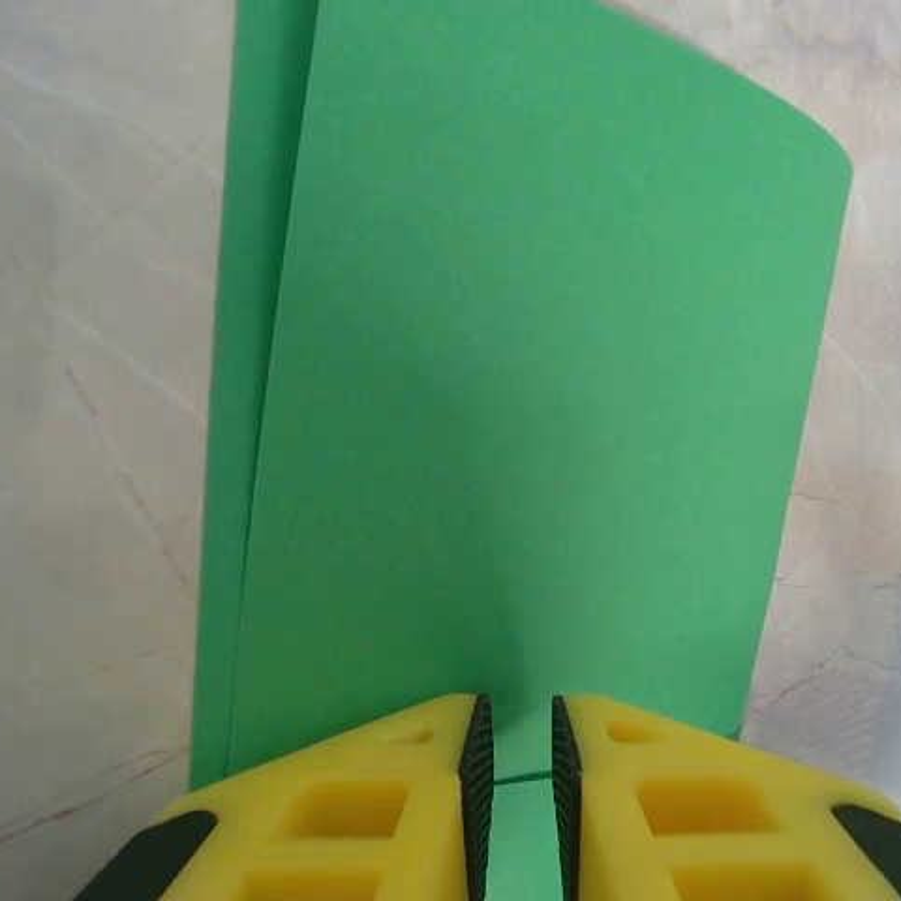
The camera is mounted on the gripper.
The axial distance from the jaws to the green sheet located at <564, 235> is 1.1 inches.
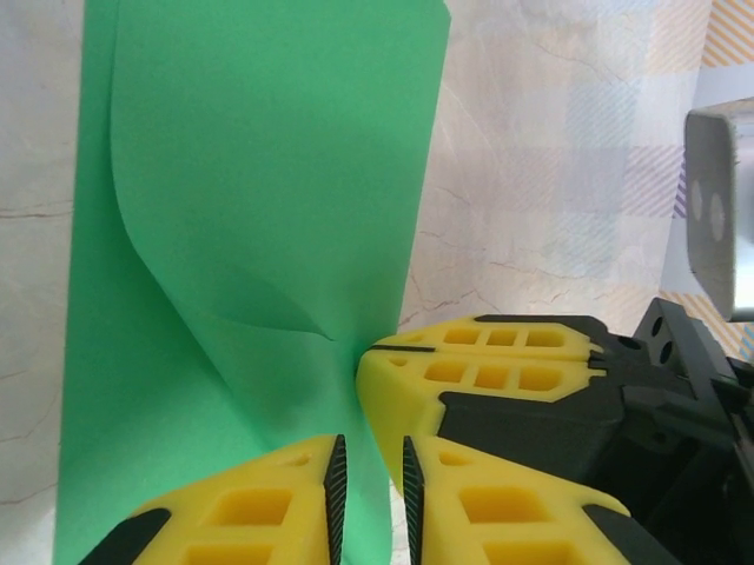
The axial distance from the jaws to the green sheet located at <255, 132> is 1.7 inches.
